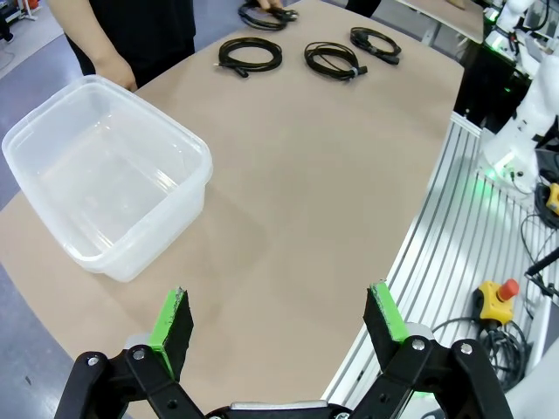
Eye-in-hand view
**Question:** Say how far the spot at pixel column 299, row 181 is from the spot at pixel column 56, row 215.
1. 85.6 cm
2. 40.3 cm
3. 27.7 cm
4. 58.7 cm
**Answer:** 2. 40.3 cm

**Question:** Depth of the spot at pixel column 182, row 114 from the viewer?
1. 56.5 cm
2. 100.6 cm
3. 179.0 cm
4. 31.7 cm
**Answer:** 1. 56.5 cm

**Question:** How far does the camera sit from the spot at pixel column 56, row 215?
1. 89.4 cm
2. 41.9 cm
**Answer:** 2. 41.9 cm

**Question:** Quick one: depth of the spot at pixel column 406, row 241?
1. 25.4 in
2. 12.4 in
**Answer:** 1. 25.4 in

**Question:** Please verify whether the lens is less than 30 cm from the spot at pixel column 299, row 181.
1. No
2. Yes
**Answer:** 1. No

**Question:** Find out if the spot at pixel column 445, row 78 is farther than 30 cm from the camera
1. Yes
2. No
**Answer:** 1. Yes

